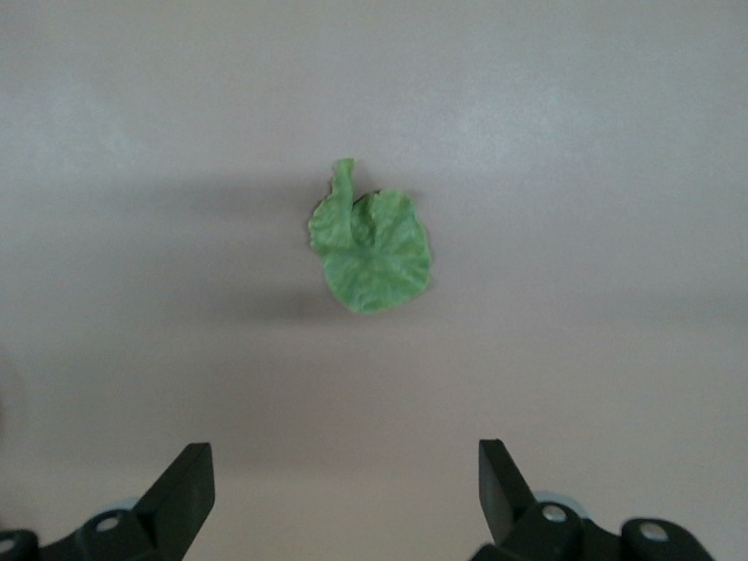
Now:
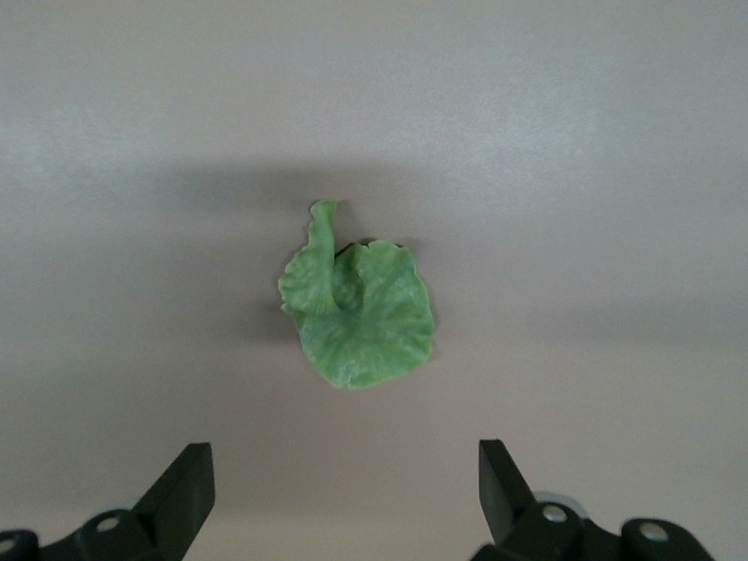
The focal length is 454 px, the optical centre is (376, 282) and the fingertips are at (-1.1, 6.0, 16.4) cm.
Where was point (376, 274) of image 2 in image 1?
[385, 216]
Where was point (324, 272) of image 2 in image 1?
[345, 213]
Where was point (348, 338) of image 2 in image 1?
[362, 270]
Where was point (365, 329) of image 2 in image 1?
[376, 262]
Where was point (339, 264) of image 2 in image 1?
[356, 210]
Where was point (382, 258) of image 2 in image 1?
[390, 204]
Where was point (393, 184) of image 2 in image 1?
[400, 147]
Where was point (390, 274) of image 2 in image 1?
[396, 216]
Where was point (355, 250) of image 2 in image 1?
[369, 197]
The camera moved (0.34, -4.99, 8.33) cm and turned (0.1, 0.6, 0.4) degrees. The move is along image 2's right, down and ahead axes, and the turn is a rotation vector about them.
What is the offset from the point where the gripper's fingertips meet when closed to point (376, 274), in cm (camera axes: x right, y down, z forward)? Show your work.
Same point in image 1: (385, 216)
Lens distortion: small
Without the rotation = (385, 216) rotated by (-0.1, -0.6, -0.4) degrees = (380, 217)
Parallax in y = 217 - 274 = -57 px
Pixels from centre = 217 - 282 = -65 px
Depth = (focal length * move down - pixels from centre * move ahead) / parallax = (454 * (-4.99) - (-65) * 8.33) / (-57) = (-2265.46 - (-541.45)) / (-57) = -1724.01 / (-57) = 30.2 cm
Right of the camera = (x - centre x) * depth / focal length = (376 - 376) * 30.2 / 454 = 0.0 cm
Down from the camera = (y - centre y) * depth / focal length = (274 - 282) * 30.2 / 454 = -0.5 cm
Offset = (right, down, depth) - fingertips = (0.0, -0.5, 30.2) - (-1.1, 6.0, 16.4) = (1.1, -6.5, 13.8) cm
If I closed now, would that point be between the fingertips? no
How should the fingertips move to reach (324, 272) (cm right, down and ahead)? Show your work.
Same point in image 1: (345, 213)
Lens distortion: small
Without the rotation = (345, 213) rotated by (-0.1, -0.6, -0.4) degrees = (340, 214)
Parallax in y = 214 - 272 = -58 px
Pixels from centre = 214 - 282 = -68 px
Depth = (focal length * move down - pixels from centre * move ahead) / parallax = (454 * (-4.99) - (-68) * 8.33) / (-58) = (-2265.46 - (-566.44)) / (-58) = -1699.02 / (-58) = 29.3 cm
Right of the camera = (x - centre x) * depth / focal length = (324 - 376) * 29.3 / 454 = -3.4 cm
Down from the camera = (y - centre y) * depth / focal length = (272 - 282) * 29.3 / 454 = -0.6 cm
Offset = (right, down, depth) - fingertips = (-3.4, -0.6, 29.3) - (-1.1, 6.0, 16.4) = (-2.3, -6.6, 12.9) cm
If I closed now, would that point be between the fingertips? no
